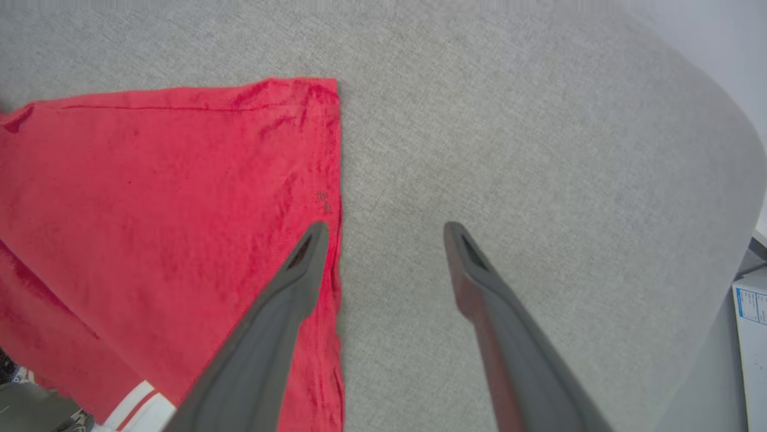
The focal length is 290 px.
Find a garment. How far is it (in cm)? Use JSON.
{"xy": [171, 183], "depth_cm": 19.2}
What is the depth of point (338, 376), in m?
0.207
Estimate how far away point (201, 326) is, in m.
0.194
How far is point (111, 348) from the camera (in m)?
0.192
